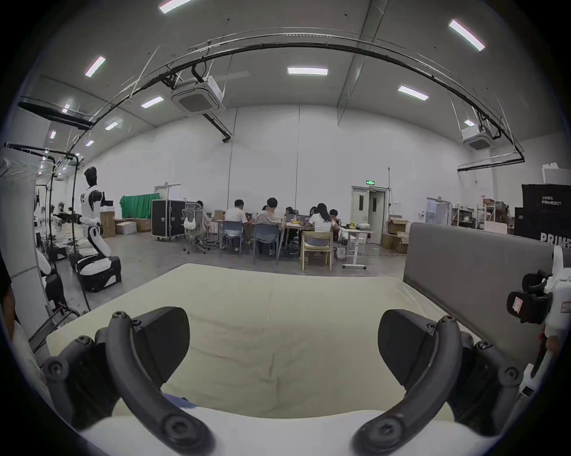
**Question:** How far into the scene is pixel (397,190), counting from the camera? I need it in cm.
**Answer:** 563.5 centimeters.

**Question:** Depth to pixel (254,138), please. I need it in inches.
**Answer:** 229.6 inches.

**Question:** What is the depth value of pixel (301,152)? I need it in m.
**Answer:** 5.770 meters.

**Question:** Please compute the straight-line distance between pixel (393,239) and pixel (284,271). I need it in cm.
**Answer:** 421.7 centimeters.

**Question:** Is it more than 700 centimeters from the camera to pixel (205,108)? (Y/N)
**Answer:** N.

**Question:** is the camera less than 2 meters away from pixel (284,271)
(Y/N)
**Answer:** N.

